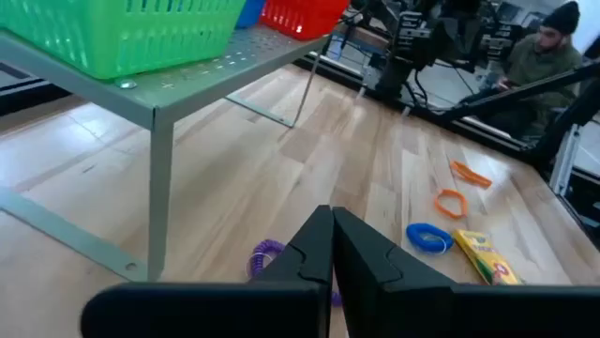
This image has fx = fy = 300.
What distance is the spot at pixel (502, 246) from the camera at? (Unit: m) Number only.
0.382
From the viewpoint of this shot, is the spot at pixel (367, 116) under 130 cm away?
yep
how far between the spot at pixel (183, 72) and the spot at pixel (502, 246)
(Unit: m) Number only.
0.415
